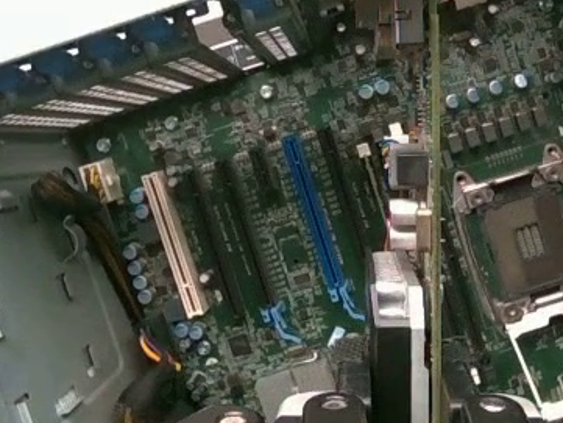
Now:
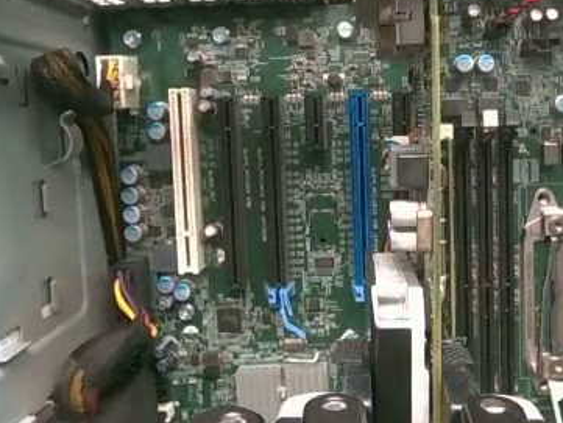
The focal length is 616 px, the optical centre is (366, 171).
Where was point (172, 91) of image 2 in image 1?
[144, 177]
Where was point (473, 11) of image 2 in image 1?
[360, 50]
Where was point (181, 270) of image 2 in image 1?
[190, 315]
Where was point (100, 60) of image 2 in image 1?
[82, 169]
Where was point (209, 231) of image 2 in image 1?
[204, 279]
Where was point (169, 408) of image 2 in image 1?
out of view
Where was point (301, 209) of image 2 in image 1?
[272, 241]
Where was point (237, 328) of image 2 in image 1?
[248, 350]
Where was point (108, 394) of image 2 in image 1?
out of view
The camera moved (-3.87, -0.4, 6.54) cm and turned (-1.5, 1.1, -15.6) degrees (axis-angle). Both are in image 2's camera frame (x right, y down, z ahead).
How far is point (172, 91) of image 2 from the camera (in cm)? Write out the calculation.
Match in image 1: (144, 177)
Lens distortion: small
Without the rotation = (144, 177) rotated by (1.5, -1.1, 15.6) degrees = (139, 99)
Parallax in x = 139 - 172 = -33 px
Pixels from centre = 139 - 366 = -227 px
Depth = (focal length × move right - pixels from centre × move ahead) / parallax = (616 × (-3.87) - (-227) × 6.54) / (-33) = (-2383.92 - (-1484.58)) / (-33) = -899.34 / (-33) = 27.3 cm
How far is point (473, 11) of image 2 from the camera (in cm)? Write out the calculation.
Match in image 1: (360, 50)
Lens distortion: small
Without the rotation = (360, 50) rotated by (1.5, -1.1, 15.6) degrees = (383, 35)
Parallax in x = 383 - 473 = -90 px
Pixels from centre = 383 - 366 = 17 px
Depth = (focal length × move right - pixels from centre × move ahead) / parallax = (616 × (-3.87) - 17 × 6.54) / (-90) = (-2383.92 - 111.18) / (-90) = -2495.1 / (-90) = 27.7 cm
